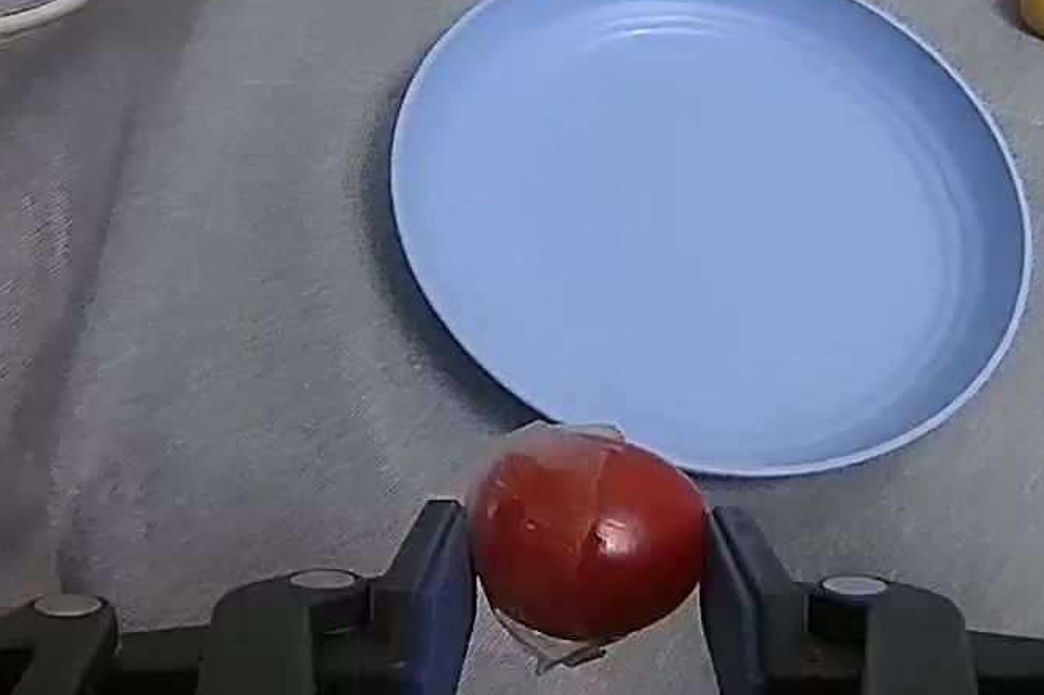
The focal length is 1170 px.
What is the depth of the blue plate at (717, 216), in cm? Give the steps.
Actual size ≈ 19.7 cm
Edges: (407, 94), (1017, 321)
Size in pixels = √((1017 - 407)² + (321 - 94)²) = 651 px
Distance = focal length · actual size / size in pixels = 1170 · 19.7 / 651 = 35.4 cm
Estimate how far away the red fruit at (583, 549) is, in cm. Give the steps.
Actual size ≈ 2.6 cm
Edges: (569, 641), (601, 434)
Size in pixels = √((601 - 569)² + (641 - 434)²) = 209 px
Distance = focal length · actual size / size in pixels = 1170 · 2.6 / 209 = 14.6 cm
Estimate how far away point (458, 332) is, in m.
0.309
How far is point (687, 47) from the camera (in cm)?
39.9
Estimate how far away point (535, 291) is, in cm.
33.9
